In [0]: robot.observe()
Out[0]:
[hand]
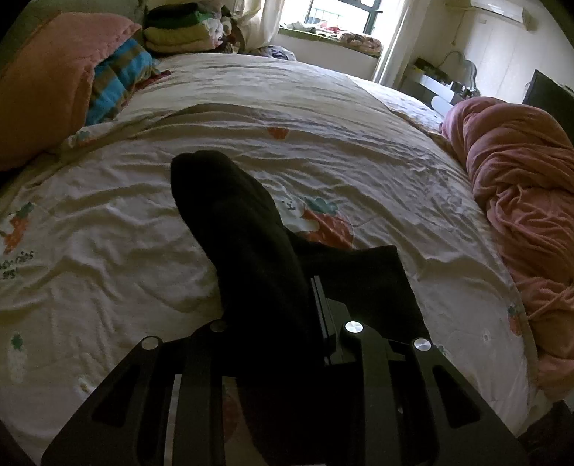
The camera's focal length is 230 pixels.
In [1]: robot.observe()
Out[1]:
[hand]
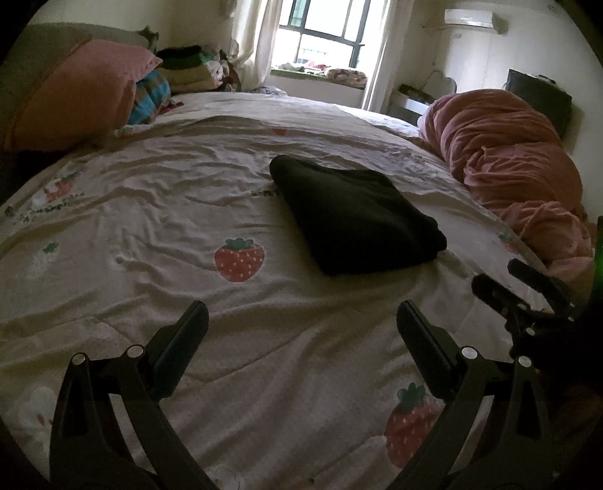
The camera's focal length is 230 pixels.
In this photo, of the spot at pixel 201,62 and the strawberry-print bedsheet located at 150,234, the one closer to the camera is the strawberry-print bedsheet located at 150,234.
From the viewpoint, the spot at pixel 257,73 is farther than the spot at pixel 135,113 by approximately 150.6 centimetres.
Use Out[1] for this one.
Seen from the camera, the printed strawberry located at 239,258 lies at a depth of 25.1 centimetres.
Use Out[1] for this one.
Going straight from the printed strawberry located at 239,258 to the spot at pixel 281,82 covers 282.1 centimetres.
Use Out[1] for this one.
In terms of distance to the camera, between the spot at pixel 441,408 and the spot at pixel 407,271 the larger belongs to the spot at pixel 407,271.
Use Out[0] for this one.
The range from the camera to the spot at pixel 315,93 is 77.3 centimetres.
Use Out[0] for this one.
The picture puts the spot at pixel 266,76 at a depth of 83.2 centimetres.
